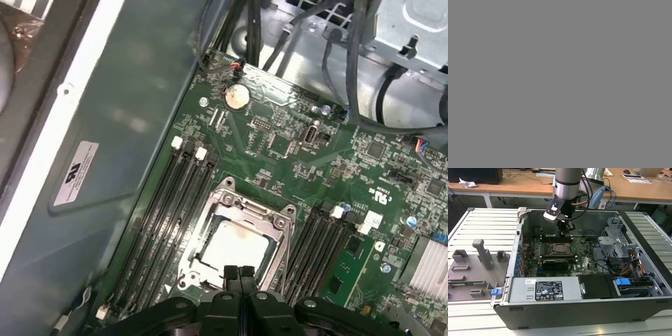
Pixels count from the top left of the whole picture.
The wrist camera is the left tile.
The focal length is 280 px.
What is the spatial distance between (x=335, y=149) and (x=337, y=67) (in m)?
0.074

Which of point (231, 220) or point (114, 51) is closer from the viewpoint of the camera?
point (114, 51)

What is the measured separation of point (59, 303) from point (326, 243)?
0.649ft

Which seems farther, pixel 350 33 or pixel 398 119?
pixel 398 119

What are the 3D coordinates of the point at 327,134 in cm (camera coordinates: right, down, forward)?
(8.4, -2.9, 22.2)

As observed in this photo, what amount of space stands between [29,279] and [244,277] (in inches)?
3.88

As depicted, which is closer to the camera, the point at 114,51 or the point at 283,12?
the point at 114,51

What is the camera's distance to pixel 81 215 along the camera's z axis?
0.478ft

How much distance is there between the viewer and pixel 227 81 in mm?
229

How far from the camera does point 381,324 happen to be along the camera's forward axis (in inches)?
3.63

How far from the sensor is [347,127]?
22.9cm

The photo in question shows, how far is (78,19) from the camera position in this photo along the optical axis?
3.19 inches

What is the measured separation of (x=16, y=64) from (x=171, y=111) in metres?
0.152

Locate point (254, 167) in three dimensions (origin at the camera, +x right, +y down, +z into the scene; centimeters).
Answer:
(2.6, -0.3, 23.0)

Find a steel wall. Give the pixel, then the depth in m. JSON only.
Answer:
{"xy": [106, 140], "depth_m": 0.134}

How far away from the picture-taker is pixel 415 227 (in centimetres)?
22.9

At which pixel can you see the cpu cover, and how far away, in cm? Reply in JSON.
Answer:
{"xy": [256, 205], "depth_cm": 22.5}

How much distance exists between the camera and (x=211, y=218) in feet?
0.738

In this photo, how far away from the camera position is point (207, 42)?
226 mm
